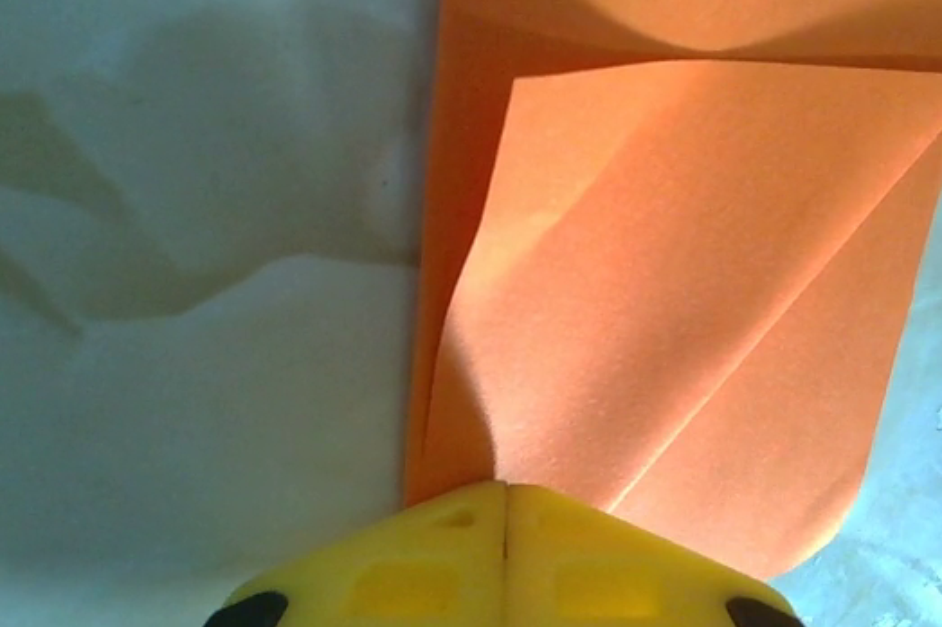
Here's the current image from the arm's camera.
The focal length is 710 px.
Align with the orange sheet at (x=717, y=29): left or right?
Right!
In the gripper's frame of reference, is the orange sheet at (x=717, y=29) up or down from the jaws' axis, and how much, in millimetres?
60 mm up.
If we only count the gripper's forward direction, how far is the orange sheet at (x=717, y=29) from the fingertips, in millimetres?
Roughly 17 mm.
